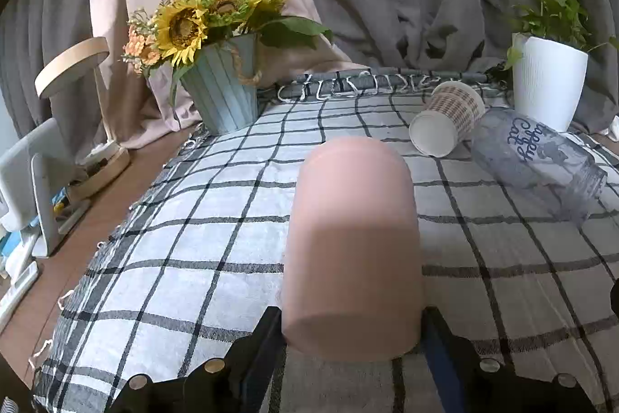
the plain pink-tan cup located at x=353, y=277 width estimate (m):
0.059
the white plant pot camera depth (m):
0.289
more remote of the plain pink-tan cup located at x=353, y=277 and the paper cup located at x=454, y=109:
paper cup
